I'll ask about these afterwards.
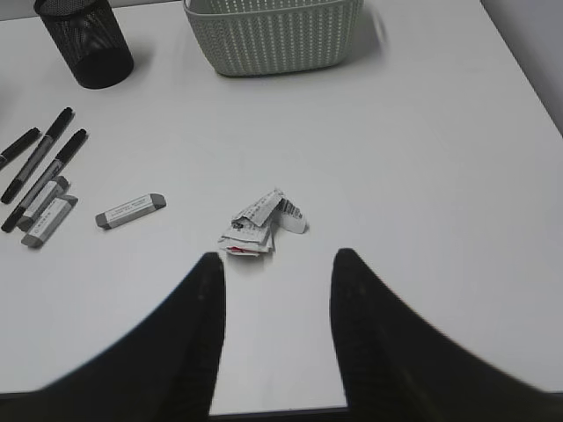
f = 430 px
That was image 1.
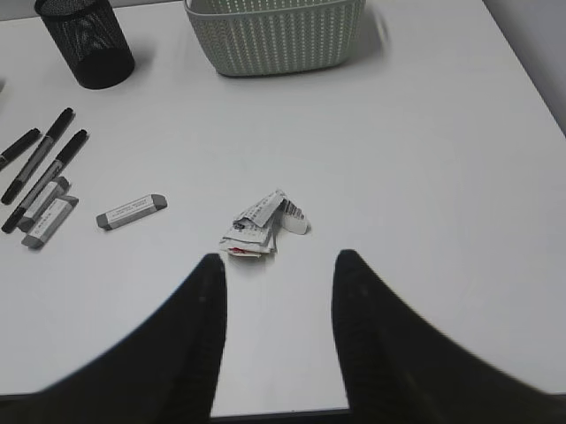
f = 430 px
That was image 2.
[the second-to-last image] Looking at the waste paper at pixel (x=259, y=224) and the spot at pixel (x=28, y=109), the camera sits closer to the waste paper at pixel (x=259, y=224).
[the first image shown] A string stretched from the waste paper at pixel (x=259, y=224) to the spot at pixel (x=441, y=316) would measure 15.4cm.
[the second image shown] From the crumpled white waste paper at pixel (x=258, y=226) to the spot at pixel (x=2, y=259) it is 23.1cm.
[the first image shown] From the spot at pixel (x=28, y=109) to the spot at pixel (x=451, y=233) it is 48.1cm.
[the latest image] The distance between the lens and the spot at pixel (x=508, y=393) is 6.1cm.
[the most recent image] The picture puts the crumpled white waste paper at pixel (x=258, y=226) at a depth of 35.5cm.
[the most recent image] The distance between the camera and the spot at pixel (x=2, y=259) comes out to 38.5cm.
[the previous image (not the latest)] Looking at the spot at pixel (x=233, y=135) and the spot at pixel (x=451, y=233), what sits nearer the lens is the spot at pixel (x=451, y=233).
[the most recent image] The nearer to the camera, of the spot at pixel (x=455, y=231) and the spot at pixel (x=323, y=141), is the spot at pixel (x=455, y=231).
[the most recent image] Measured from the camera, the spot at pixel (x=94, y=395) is 6.0cm away.
